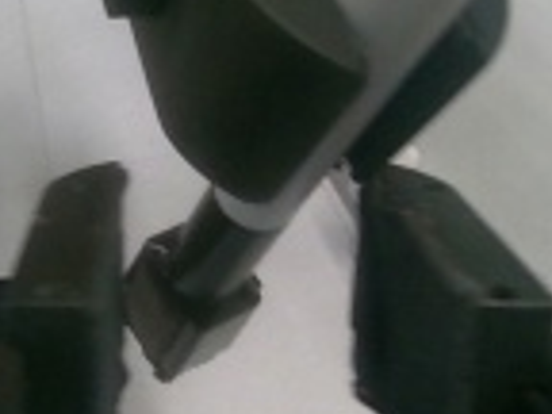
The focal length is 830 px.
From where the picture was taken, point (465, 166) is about 23.7 centimetres away.
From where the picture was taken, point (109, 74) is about 35.3 centimetres away.
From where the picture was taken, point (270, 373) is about 23.8 centimetres away.
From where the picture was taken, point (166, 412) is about 22.9 centimetres away.
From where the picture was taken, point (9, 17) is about 39.3 centimetres away.
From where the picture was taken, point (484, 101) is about 24.3 centimetres away.
